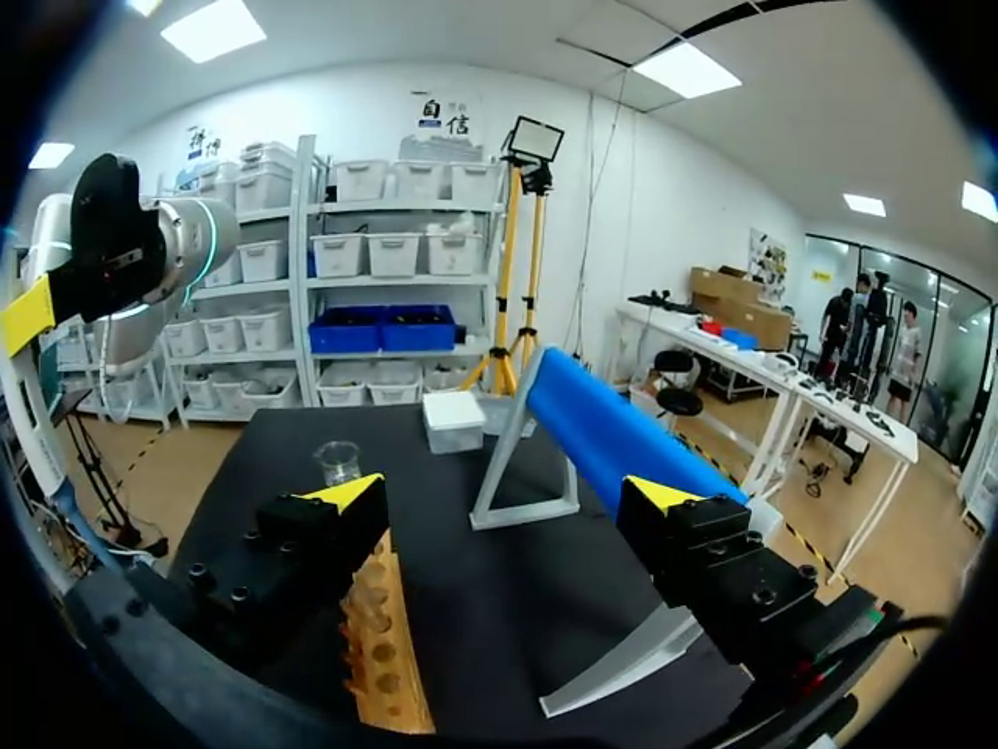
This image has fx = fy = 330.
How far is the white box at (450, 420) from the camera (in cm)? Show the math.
True size ≈ 11.5 cm
Opposite edges: (424, 424), (486, 416)
Size in pixels = √((486 − 424)² + (424 − 416)²) = 63 px
Distance = focal length × true size / size in pixels = 330 × 11.5 / 63 = 60.2 cm
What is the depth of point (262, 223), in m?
1.629
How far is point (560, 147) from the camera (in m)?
2.145
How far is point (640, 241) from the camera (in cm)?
262.1
